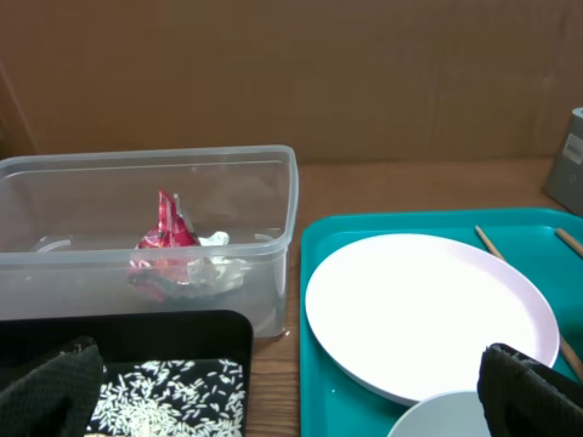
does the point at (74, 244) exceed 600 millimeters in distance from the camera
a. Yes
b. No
b
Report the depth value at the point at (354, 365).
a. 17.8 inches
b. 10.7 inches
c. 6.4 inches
b
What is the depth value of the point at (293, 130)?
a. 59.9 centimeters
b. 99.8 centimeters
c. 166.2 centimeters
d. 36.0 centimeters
a
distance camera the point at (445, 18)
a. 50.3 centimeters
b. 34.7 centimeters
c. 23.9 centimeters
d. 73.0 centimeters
a
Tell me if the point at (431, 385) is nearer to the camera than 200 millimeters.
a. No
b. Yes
a
